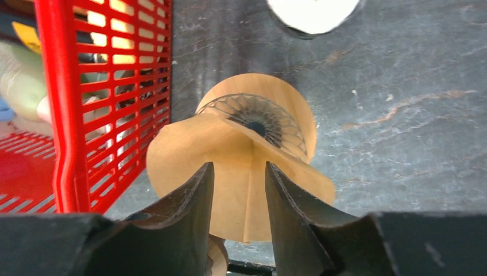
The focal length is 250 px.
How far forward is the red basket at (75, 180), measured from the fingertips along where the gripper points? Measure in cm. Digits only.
0.8
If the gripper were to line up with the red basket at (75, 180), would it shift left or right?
left
